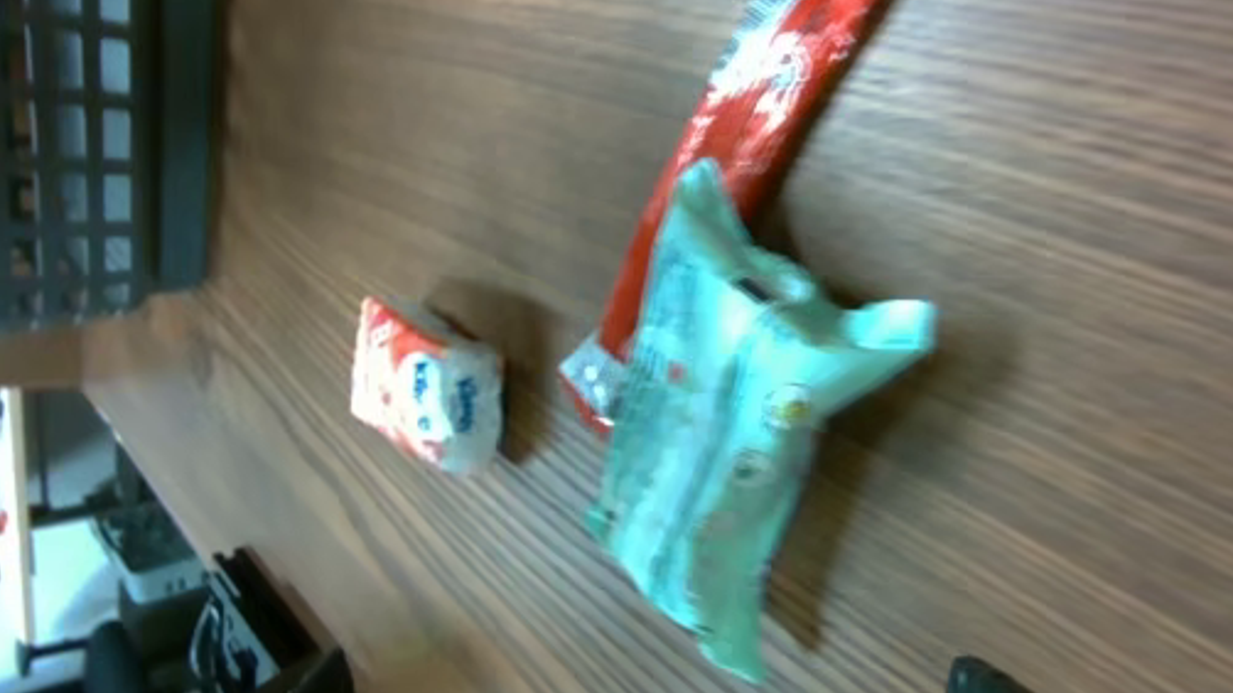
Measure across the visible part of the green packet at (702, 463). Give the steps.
Actual span ≈ 9.6 cm
Edge pixels: (639, 588), (802, 268)
Span in the image = √((802 − 639)² + (588 − 268)²) = 359 px
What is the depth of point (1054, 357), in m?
0.175
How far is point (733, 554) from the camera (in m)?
0.206
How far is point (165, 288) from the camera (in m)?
0.507
